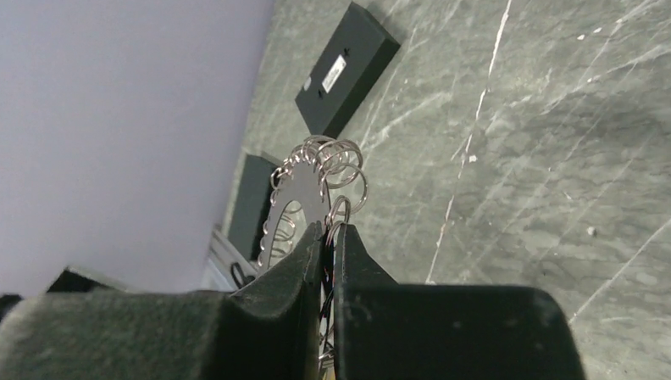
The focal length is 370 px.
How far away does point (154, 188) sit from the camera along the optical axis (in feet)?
2.249

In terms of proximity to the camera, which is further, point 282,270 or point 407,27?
point 407,27

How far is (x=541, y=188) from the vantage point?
0.275 metres

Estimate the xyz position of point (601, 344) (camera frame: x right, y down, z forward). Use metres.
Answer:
(0.175, 0.102, 0.234)

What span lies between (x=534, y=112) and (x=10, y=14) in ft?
2.224

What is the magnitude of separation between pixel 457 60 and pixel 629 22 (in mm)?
138

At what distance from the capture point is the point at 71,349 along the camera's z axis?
0.103 feet

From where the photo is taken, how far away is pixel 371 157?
43.1 cm

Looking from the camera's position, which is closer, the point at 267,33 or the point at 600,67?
the point at 600,67

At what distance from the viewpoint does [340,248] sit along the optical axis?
0.111 m

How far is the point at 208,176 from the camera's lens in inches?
29.00

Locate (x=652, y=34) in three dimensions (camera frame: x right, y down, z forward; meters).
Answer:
(0.210, -0.103, 0.231)

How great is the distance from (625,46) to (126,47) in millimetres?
668

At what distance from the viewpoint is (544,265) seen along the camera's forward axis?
0.267m

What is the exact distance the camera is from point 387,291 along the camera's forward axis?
3.4 centimetres

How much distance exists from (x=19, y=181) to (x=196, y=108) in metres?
0.288

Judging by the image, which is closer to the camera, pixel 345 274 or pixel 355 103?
pixel 345 274

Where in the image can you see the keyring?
[291,196]
